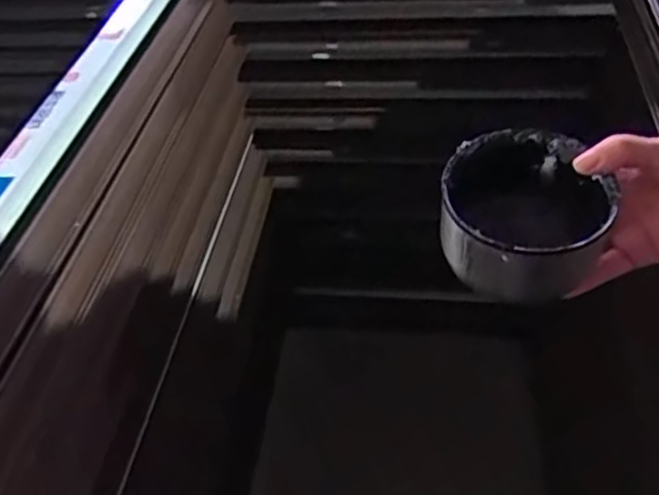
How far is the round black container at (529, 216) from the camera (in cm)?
43.6
